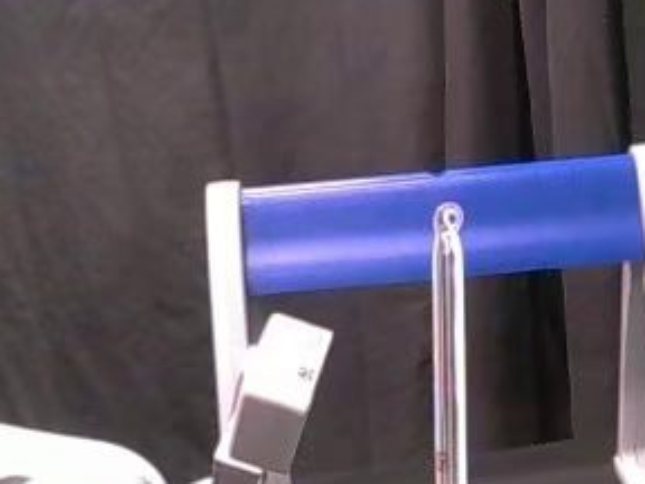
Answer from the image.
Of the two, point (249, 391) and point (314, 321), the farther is point (314, 321).
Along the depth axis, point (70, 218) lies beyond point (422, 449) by 0.19 metres.
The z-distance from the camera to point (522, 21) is 0.99 metres.
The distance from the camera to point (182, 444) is 1.43 metres.
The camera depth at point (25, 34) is 1.37 metres.
